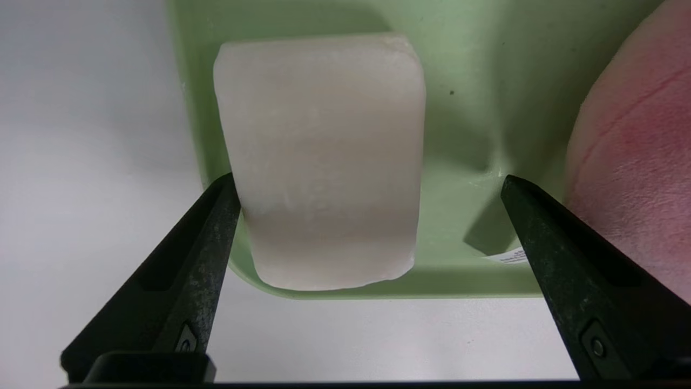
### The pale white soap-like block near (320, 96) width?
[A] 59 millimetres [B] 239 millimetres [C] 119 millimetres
[A] 59 millimetres

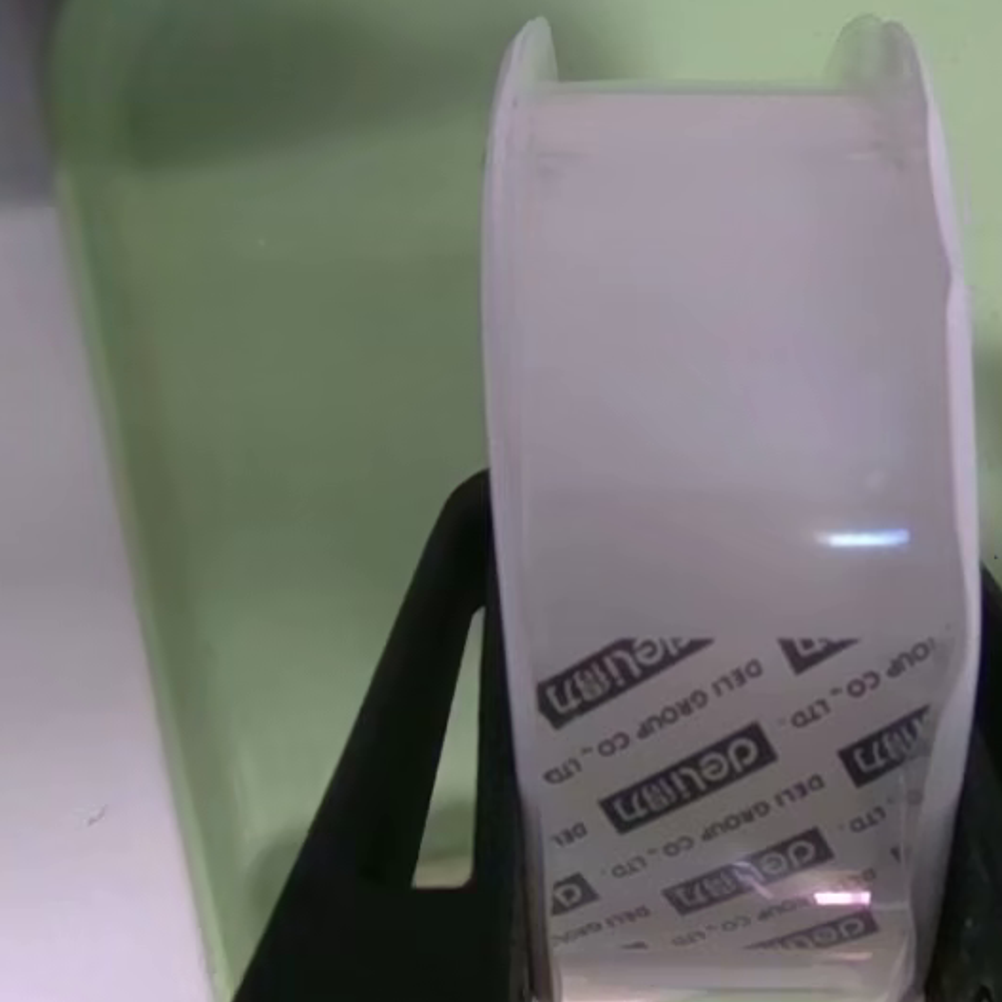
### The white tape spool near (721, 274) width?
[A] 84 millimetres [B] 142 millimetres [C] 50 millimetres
[C] 50 millimetres

